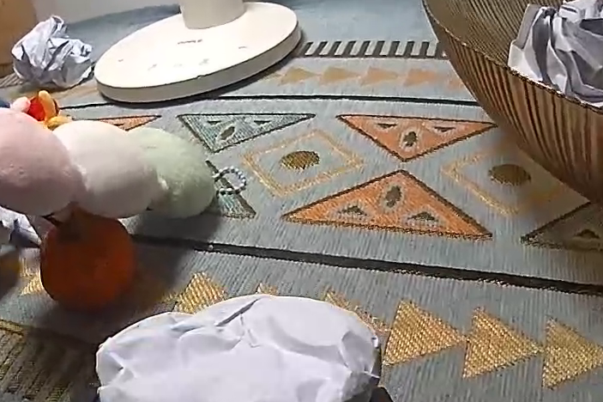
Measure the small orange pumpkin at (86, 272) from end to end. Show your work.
Actual size ~ 3.7 cm
Endpoints: (79, 311), (98, 216)
Size in pixels = sqrt((98 - 79)**2 + (311 - 216)**2) = 97 px
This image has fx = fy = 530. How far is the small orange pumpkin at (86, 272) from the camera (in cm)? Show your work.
Distance = focal length * actual size / size in pixels = 530 * 3.7 / 97 = 20.2 cm
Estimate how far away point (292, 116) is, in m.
0.285
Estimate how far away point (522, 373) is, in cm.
14.4
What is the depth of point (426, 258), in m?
0.188
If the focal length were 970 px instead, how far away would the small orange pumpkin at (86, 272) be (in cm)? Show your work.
Distance = focal length * actual size / size in pixels = 970 * 3.7 / 97 = 37.0 cm
